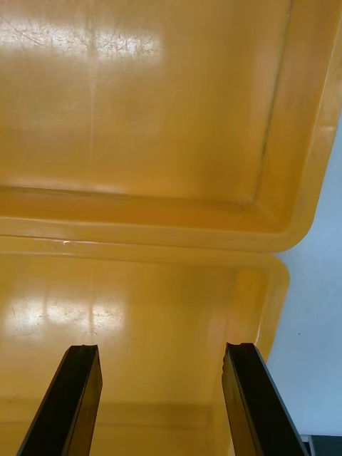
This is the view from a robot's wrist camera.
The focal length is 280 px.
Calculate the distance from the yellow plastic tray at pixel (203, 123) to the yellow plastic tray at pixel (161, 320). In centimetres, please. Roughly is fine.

21 cm

